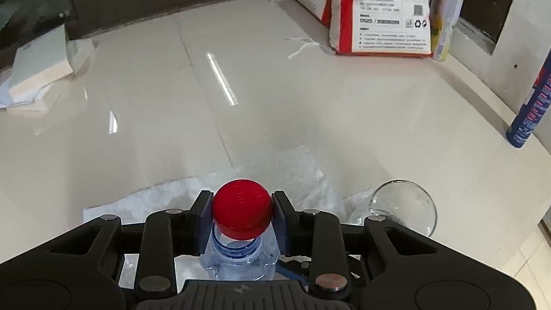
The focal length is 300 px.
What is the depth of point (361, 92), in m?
0.51
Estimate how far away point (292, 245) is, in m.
0.10
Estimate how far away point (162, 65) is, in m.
0.60
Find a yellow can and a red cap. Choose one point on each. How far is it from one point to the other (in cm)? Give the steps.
Yellow can: at (451, 9), depth ≈ 48.7 cm
Red cap: at (242, 209), depth ≈ 13.8 cm
Gap across the image ≈ 51.8 cm
Depth gap = 48.7 − 13.8 = 34.9 cm
Straight-line distance = √(gap across the image² + depth gap²) = √(51.8² + 34.9²) = 62.5 cm
